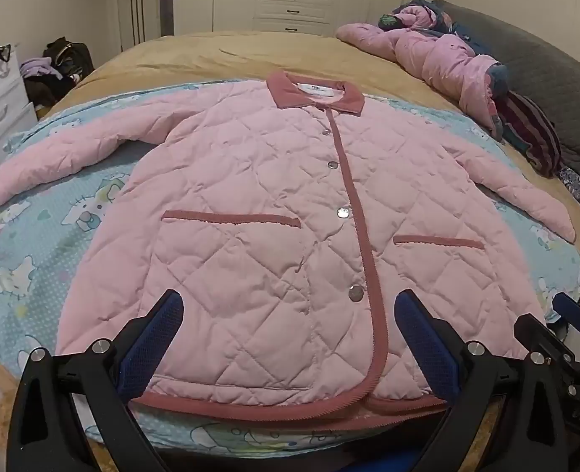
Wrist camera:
* **foreground pick, the spot at pixel (137, 404) vs the spot at pixel (304, 174):** the spot at pixel (137, 404)
* **depth reading for the spot at pixel (178, 268):** 215 mm
* **the spot at pixel (364, 75) depth:** 782 mm
* **distance from the spot at pixel (137, 404) to the spot at pixel (364, 75):** 1036 mm
* **the spot at pixel (263, 122) distance from lens:** 420 mm
* **range to the spot at pixel (163, 76):** 616 mm
* **depth of the spot at pixel (319, 31):** 2058 mm
